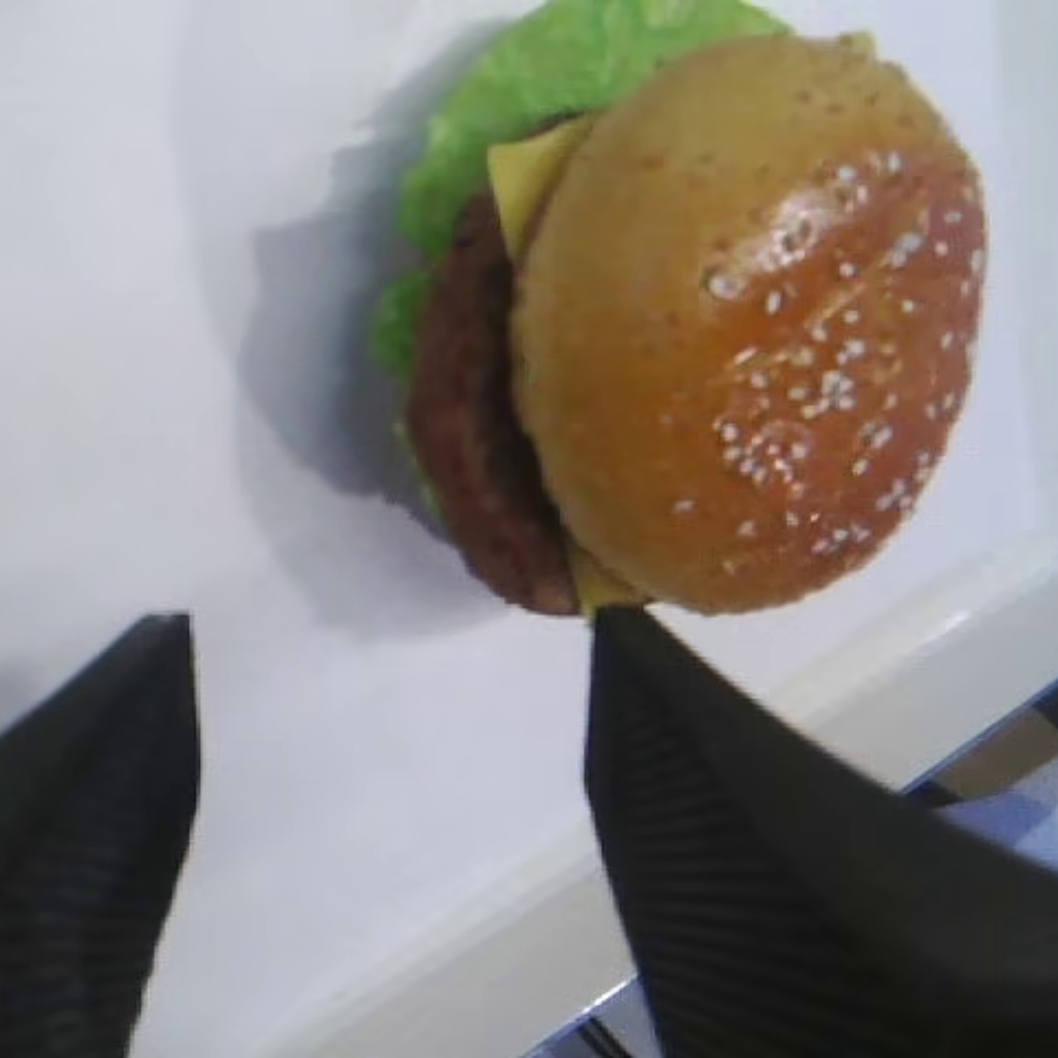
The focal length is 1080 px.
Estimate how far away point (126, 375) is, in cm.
18.2
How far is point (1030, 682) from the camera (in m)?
0.314
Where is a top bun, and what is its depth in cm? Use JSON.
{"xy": [750, 285], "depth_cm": 14.5}
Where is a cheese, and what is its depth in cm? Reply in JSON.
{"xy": [525, 170], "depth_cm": 15.6}
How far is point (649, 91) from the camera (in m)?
0.154
